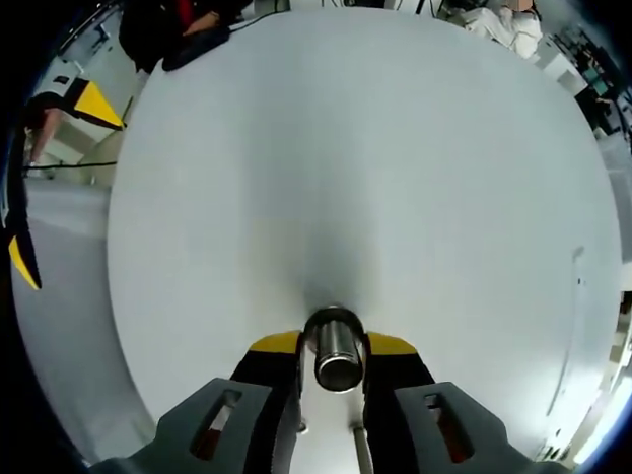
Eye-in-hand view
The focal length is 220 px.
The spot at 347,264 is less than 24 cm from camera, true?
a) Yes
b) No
a
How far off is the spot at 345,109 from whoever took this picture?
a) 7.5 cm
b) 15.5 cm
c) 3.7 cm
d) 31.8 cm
b
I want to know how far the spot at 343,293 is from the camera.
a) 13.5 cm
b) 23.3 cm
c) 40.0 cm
a
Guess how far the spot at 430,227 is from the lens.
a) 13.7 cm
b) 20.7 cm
a
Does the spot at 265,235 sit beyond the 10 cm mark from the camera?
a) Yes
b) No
a
